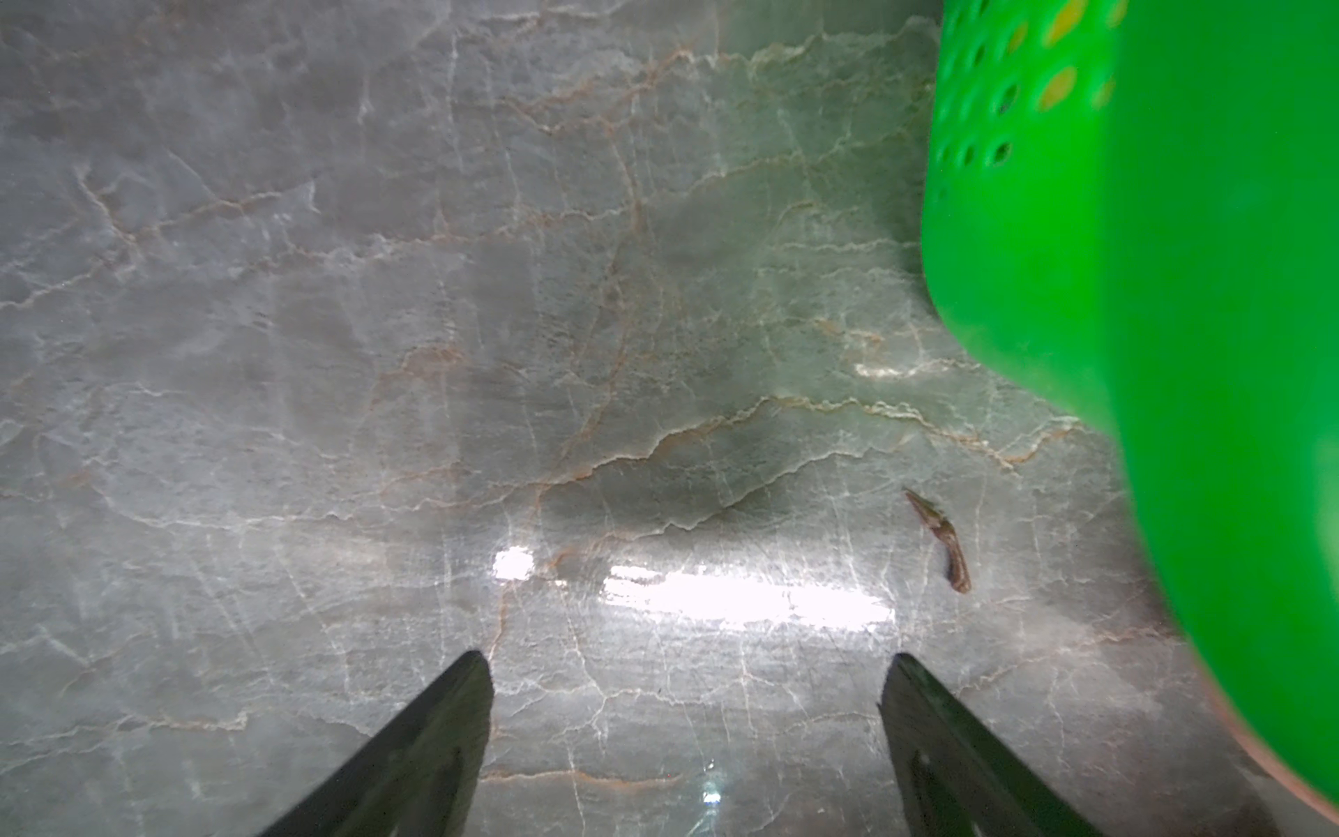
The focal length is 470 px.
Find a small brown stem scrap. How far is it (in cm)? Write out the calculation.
Location: (932, 515)
Edges: (922, 497), (969, 590)
Apparent span = sqrt((969 - 922)^2 + (590 - 497)^2) = 104 px
True span ≈ 3.0 cm
Depth = focal length * true span / apparent span = 470 * 3.0 / 104 = 13.6 cm
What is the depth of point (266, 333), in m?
0.110
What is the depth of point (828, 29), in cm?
10.4
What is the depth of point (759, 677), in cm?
13.4
